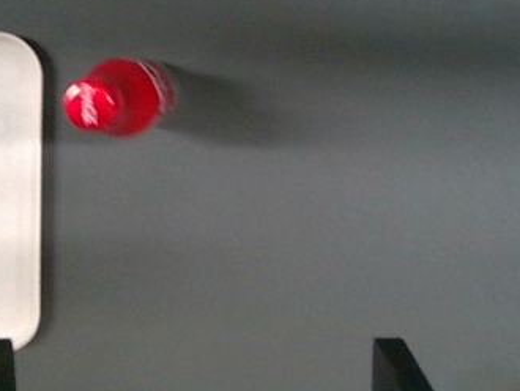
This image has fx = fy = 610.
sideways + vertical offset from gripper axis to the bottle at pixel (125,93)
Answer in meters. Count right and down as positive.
-0.047, -0.055
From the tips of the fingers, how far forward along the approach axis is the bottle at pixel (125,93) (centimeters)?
19.7
